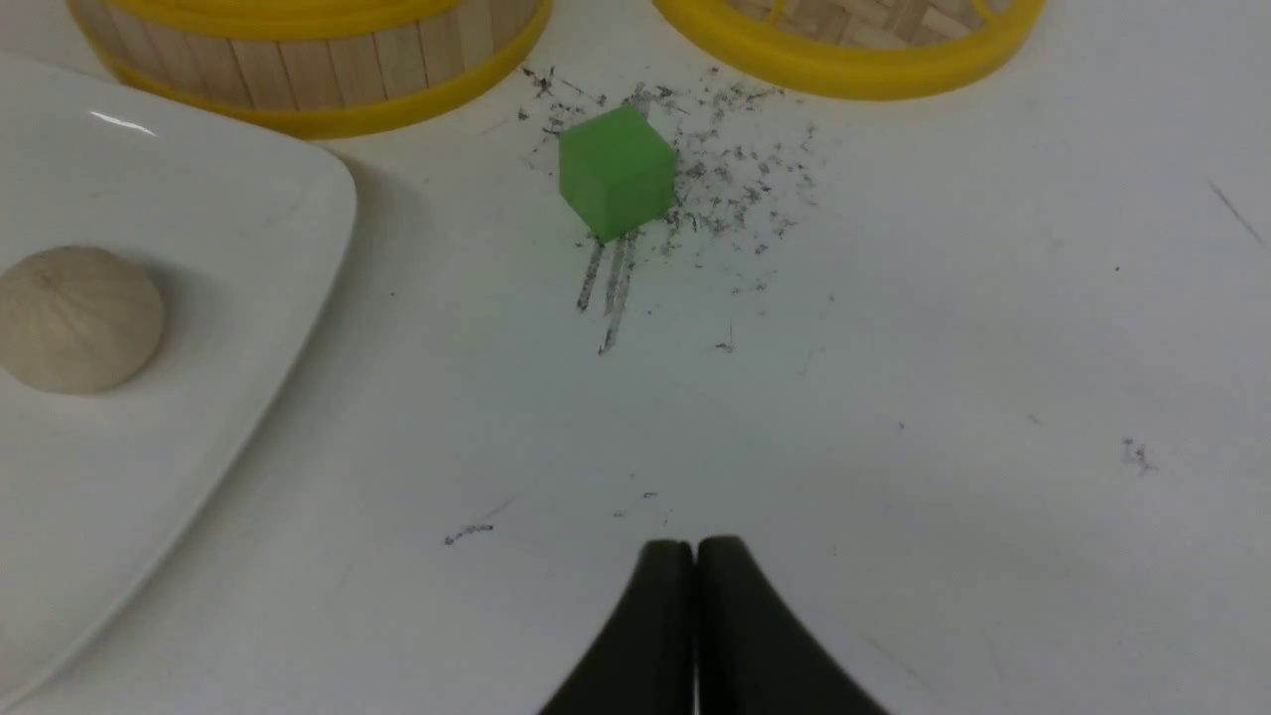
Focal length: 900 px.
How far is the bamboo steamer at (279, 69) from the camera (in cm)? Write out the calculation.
True size: about 16.9 cm
Edges: (109, 69), (512, 69)
Size in pixels = 512 - 109 = 403 px
Distance = focal length * true size / size in pixels = 900 * 16.9 / 403 = 37.7 cm
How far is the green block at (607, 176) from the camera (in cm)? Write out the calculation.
True size: about 4.9 cm
Edges: (564, 197), (670, 146)
Size in pixels = sqrt((670 - 564)^2 + (197 - 146)^2) = 118 px
Distance = focal length * true size / size in pixels = 900 * 4.9 / 118 = 37.4 cm
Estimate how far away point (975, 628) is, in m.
0.30
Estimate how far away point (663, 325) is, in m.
0.35
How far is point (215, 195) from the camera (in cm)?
35.8
